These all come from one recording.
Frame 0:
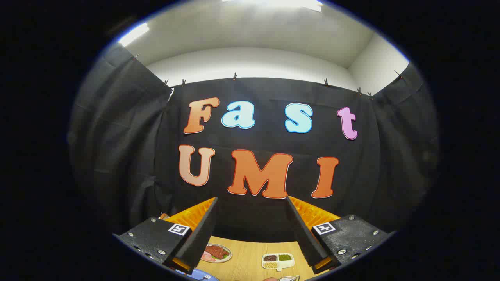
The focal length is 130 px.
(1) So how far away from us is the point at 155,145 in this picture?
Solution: approx. 79.0 cm
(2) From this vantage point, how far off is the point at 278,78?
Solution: approx. 88.7 cm
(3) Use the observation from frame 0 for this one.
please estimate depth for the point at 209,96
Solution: approx. 91.2 cm
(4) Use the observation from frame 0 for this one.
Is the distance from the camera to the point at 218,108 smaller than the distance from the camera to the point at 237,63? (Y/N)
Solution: Y
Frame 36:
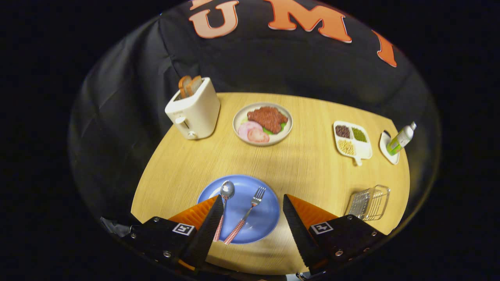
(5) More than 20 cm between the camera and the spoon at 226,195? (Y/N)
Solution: Y
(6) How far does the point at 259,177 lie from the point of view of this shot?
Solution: approx. 34.7 cm
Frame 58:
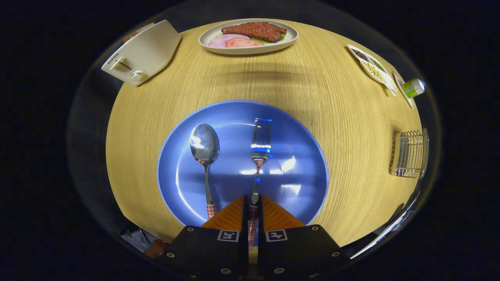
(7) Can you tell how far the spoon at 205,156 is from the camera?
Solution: approx. 16.2 cm
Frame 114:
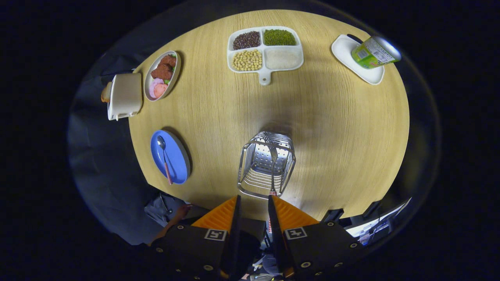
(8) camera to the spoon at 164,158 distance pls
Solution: approx. 39.2 cm
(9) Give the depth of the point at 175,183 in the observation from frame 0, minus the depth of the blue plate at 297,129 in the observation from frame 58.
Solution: 64.4 cm
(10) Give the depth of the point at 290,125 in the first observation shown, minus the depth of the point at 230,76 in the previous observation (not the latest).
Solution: 59.9 cm
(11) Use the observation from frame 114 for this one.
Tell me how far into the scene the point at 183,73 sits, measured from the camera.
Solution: approx. 27.0 cm
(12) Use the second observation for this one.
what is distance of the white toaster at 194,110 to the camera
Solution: approx. 33.0 cm
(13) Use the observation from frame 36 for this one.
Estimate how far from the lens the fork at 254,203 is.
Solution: approx. 29.4 cm
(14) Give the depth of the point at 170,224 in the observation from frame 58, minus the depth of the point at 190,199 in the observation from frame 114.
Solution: -26.4 cm
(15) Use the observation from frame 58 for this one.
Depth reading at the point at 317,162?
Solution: approx. 13.7 cm
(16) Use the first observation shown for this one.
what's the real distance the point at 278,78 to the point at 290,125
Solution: approx. 48.4 cm
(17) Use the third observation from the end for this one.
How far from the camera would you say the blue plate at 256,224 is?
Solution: approx. 25.7 cm
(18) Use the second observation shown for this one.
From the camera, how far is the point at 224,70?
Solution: approx. 56.2 cm
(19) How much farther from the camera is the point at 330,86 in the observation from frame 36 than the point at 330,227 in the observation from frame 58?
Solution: 30.4 cm
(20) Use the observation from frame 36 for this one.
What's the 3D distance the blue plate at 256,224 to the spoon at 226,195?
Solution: approx. 11.9 cm
